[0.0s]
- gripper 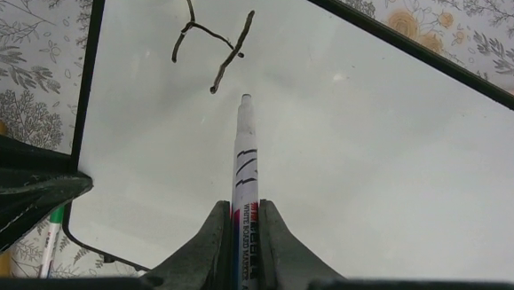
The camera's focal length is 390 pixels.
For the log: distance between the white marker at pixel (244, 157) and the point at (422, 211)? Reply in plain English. The estimated distance from the point at (422, 211) to the white marker at pixel (244, 157) is 0.164 meters.
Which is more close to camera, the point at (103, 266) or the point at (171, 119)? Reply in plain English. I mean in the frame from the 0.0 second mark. Between the point at (171, 119) and the point at (103, 266), the nearer to the camera turns out to be the point at (171, 119).
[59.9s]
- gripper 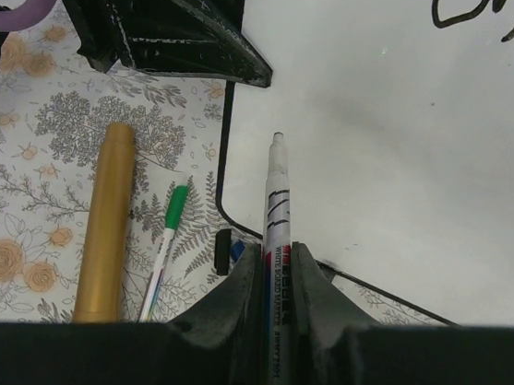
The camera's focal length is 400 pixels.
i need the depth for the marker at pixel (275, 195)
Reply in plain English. The marker at pixel (275, 195) lies at roughly 0.157 meters from the camera.
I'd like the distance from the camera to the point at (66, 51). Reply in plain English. Along the camera's viewing axis, the point at (66, 51) is 0.432 meters out.
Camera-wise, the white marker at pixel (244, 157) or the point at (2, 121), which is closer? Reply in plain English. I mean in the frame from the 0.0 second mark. In the depth comparison of the white marker at pixel (244, 157) and the point at (2, 121), the closer one is the white marker at pixel (244, 157).
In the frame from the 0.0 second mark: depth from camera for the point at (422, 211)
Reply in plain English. The z-distance from the camera to the point at (422, 211) is 0.252 meters.
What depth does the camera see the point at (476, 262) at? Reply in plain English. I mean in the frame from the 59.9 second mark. In camera coordinates, the point at (476, 262) has a depth of 0.260 meters.
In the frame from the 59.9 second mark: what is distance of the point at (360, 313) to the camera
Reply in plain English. Measured from the camera, the point at (360, 313) is 0.081 meters away.
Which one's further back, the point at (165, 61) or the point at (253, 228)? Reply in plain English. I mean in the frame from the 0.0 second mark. Measured from the camera, the farther of the point at (165, 61) and the point at (253, 228) is the point at (165, 61).
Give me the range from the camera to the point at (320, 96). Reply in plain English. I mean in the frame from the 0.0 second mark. The range from the camera to the point at (320, 96) is 0.209 meters.
